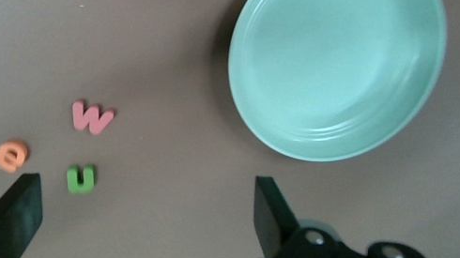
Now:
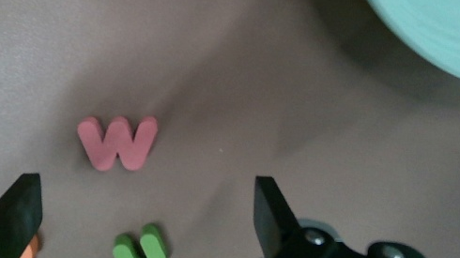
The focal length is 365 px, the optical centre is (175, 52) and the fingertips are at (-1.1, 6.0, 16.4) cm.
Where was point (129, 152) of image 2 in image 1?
[95, 124]
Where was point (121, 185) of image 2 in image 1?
[84, 139]
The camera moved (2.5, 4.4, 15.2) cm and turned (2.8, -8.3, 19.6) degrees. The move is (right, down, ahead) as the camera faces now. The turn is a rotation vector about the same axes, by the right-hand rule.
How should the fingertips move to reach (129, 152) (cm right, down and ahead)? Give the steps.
In image 1: (95, 124)
Lens distortion: small
Corrected for the turn = (95, 124) rotated by (-2.8, 8.3, -19.6) degrees = (179, 155)
Parallax in x = 179 − 129 = 50 px
Pixels from centre = 179 − 175 = 4 px
Depth = (focal length × move right − pixels from centre × move ahead) / parallax = (365 × 2.5 − 4 × 15.2) / 50 = (912.5 − 60.8) / 50 = 851.7 / 50 = 17.0 cm
Right of the camera = (x − centre x) × depth / focal length = (129 − 175) × 17.0 / 365 = -2.1 cm
Down from the camera = (y − centre y) × depth / focal length = (152 − 52) × 17.0 / 365 = 4.7 cm
From the fingertips = (right, down, depth) − fingertips = (-2.1, 4.7, 17.0) − (-1.1, 6.0, 16.4) = (-1.0, -1.3, 0.6) cm
Between the fingers? maybe
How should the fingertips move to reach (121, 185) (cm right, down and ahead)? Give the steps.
In image 1: (84, 139)
Lens distortion: small
Corrected for the turn = (84, 139) rotated by (-2.8, 8.3, -19.6) degrees = (174, 173)
Parallax in x = 174 − 121 = 53 px
Pixels from centre = 174 − 175 = -1 px
Depth = (focal length × move right − pixels from centre × move ahead) / parallax = (365 × 2.5 − (-1) × 15.2) / 53 = (912.5 − (-15.2)) / 53 = 927.7 / 53 = 17.5 cm
Right of the camera = (x − centre x) × depth / focal length = (121 − 175) × 17.5 / 365 = -2.6 cm
Down from the camera = (y − centre y) × depth / focal length = (185 − 52) × 17.5 / 365 = 6.4 cm
From the fingertips = (right, down, depth) − fingertips = (-2.6, 6.4, 17.5) − (-1.1, 6.0, 16.4) = (-1.5, 0.4, 1.1) cm
Between the fingers? maybe
